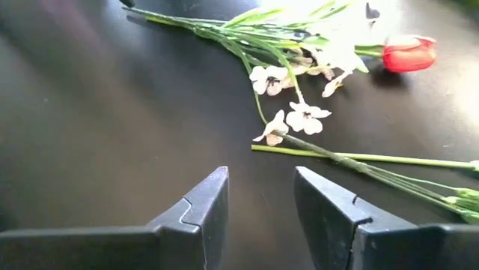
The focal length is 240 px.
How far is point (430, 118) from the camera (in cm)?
23.1
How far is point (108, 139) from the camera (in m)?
0.24
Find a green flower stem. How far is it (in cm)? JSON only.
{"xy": [361, 157], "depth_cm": 21.6}
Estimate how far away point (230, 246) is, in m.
0.19
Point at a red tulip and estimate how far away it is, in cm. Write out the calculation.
Location: (408, 52)
Endpoints: (409, 35), (409, 70)
Apparent size = 70 - 35 = 35 px
Actual size ≈ 3.4 cm
Depth = focal length × actual size / apparent size = 240 × 3.4 / 35 = 23.3 cm
